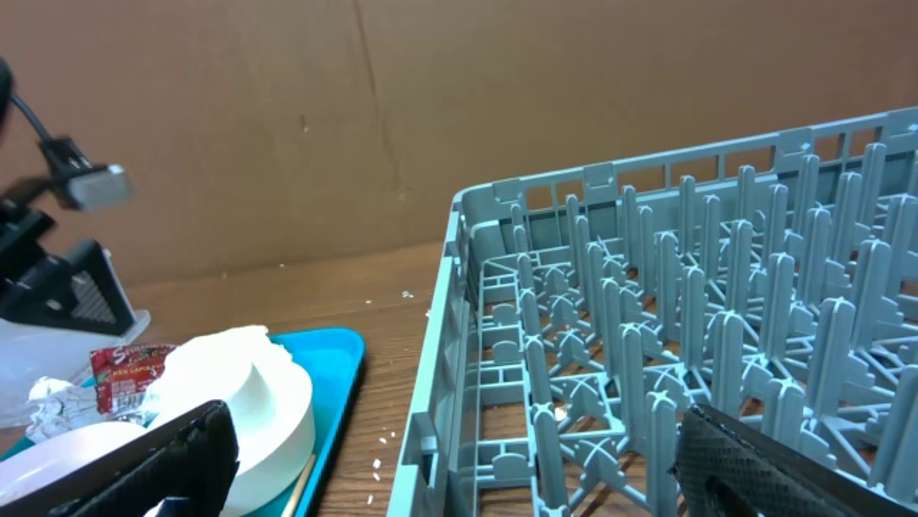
<question>Left or right: which way must the jaws travel to line up with the rack located at (689,287)? If it isn't there, say "not visible".</question>
<answer>right</answer>
